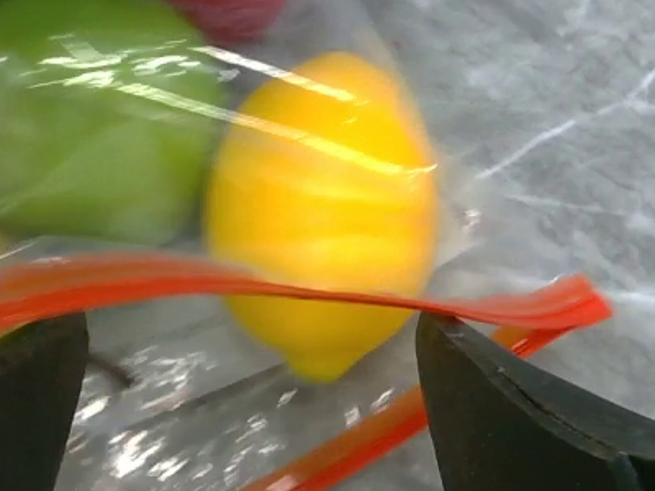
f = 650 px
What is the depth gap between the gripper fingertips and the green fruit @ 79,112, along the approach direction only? 53 mm
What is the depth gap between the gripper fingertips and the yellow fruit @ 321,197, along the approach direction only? 37 mm
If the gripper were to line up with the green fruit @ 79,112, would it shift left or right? Left
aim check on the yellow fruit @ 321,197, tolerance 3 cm Yes
